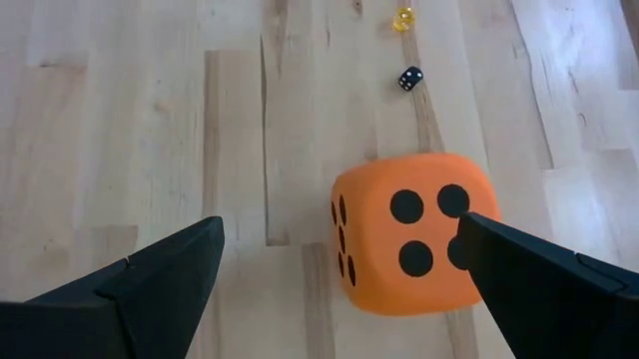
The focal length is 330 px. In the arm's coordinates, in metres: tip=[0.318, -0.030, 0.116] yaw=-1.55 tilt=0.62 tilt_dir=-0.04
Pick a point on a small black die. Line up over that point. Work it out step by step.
Small black die: at (411, 76)
Spot straight below the gripper: (324, 249)
Error right in the image: about 0.067 m
Error up in the image: about 0.132 m
Image right, in the arm's axes = (cos(yaw), sin(yaw)) = (cos(-1.55), sin(-1.55)) = (0.021, -1.000)
Image up, in the arm's axes = (-sin(yaw), cos(yaw)) = (1.000, 0.021)
Move = error right * image right + error up * image up = 0.067 * (0.021, -1.000) + 0.132 * (1.000, 0.021) = (0.133, -0.064) m
New position = tip + move = (0.318, -0.030) + (0.133, -0.064) = (0.451, -0.094) m
Distance to move = sqrt(0.133^2 + (-0.064)^2) = 0.148 m
Lined up before moving (within 0.02 m)? 0.148 >= 0.02, so no
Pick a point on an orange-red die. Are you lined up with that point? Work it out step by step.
Orange-red die: at (402, 197)
Spot straight below the gripper: (324, 249)
Error right in the image: about 0.033 m
Error up in the image: about 0.022 m
Image right, in the arm's axes = (cos(yaw), sin(yaw)) = (cos(-1.55), sin(-1.55)) = (0.021, -1.000)
Image up, in the arm's axes = (-sin(yaw), cos(yaw)) = (1.000, 0.021)
Move = error right * image right + error up * image up = 0.033 * (0.021, -1.000) + 0.022 * (1.000, 0.021) = (0.023, -0.033) m
New position = tip + move = (0.318, -0.030) + (0.023, -0.033) = (0.341, -0.063) m
Distance to move = sqrt(0.023^2 + (-0.033)^2) = 0.040 m
Lined up (within 0.02 m)? 0.040 >= 0.02, so no
